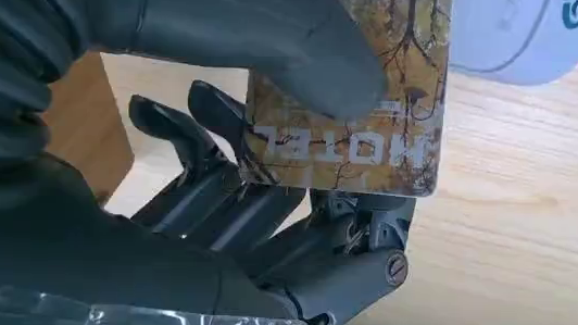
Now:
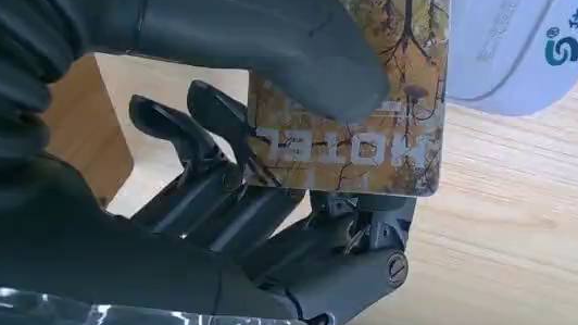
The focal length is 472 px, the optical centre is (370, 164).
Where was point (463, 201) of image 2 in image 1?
[466, 182]
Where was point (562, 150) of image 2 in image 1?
[563, 124]
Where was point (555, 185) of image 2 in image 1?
[557, 161]
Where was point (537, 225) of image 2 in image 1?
[539, 204]
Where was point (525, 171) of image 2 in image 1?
[527, 147]
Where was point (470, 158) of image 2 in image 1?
[476, 136]
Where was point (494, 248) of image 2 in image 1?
[497, 231]
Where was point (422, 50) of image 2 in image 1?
moved
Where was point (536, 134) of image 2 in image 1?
[538, 108]
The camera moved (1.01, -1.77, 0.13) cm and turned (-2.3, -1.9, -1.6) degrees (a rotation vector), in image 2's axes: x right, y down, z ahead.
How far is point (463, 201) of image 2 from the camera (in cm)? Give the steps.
Same point in image 1: (466, 182)
Lens distortion: small
Corrected for the turn = (466, 182) rotated by (2.3, 1.9, 1.6) degrees = (482, 166)
Parallax in y = 166 - 201 = -35 px
Pixels from centre = 166 - 164 = 2 px
Depth = (focal length * move down - pixels from centre * move ahead) / parallax = (472 * (-1.77) - 2 * 0.13) / (-35) = (-835.44 - 0.26) / (-35) = -835.7 / (-35) = 23.9 cm
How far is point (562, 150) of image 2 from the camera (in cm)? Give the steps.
Same point in image 1: (563, 124)
Lens distortion: small
Corrected for the turn = (563, 124) rotated by (2.3, 1.9, 1.6) degrees = (584, 110)
Parallax in y = 110 - 150 = -40 px
Pixels from centre = 110 - 164 = -54 px
Depth = (focal length * move down - pixels from centre * move ahead) / parallax = (472 * (-1.77) - (-54) * 0.13) / (-40) = (-835.44 - (-7.02)) / (-40) = -828.42 / (-40) = 20.7 cm
